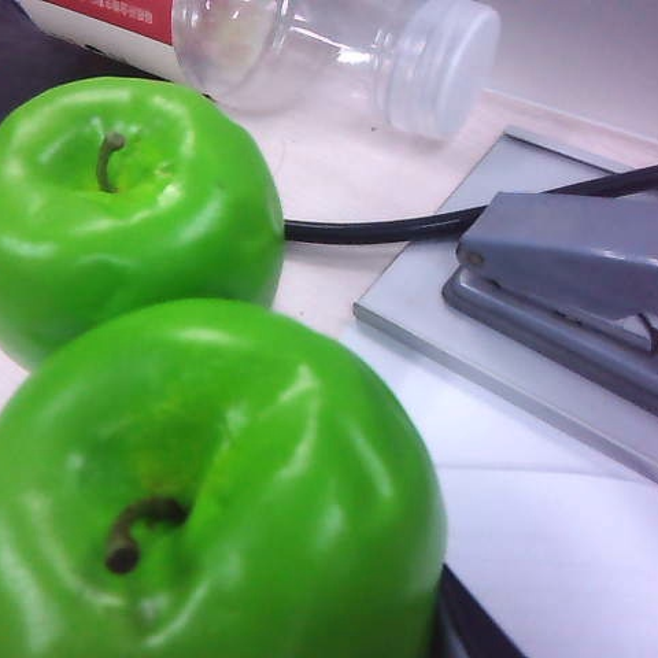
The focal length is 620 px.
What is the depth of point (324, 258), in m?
0.202
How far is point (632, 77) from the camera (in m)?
0.198
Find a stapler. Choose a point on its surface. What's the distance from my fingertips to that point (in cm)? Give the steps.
Where the fingertips would meet: at (200, 569), depth ≈ 9.6 cm
Stapler: at (581, 277), depth ≈ 14.8 cm
Forward = object depth − fingertip depth = 14.8 − 9.6 = 5.2 cm
Right of the fingertips ≈ 8.5 cm
Down from the fingertips ≈ -4.9 cm
Straight-line distance = √(forward² + right² + down²) = √(5.2² + 8.5² + (-4.9)²) = 11.1 cm
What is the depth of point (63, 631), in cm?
6.9
